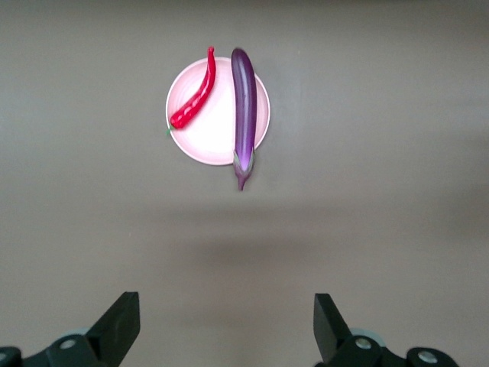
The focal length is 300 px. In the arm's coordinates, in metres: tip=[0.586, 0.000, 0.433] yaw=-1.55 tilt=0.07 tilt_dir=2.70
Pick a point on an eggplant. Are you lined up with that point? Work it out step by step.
Eggplant: pixel (243, 107)
Going straight down, the gripper lands at: (248, 184)
Gap right in the picture ≈ -0.006 m
Gap up in the picture ≈ 0.145 m
Picture right, in the arm's axes = (cos(yaw), sin(yaw)) = (cos(-1.55), sin(-1.55)) = (0.021, -1.000)
Picture up, in the arm's axes = (-sin(yaw), cos(yaw)) = (1.000, 0.021)
Move = gap right × picture right + gap up × picture up = -0.006 × (0.021, -1.000) + 0.145 × (1.000, 0.021) = (0.145, 0.009) m
Goal = tip + move = (0.586, 0.000) + (0.145, 0.009) = (0.731, 0.009) m
Distance to move = √(0.145² + 0.009²) = 0.145 m
Lined up (within 0.02 m)? 0.145 ≥ 0.02, so no
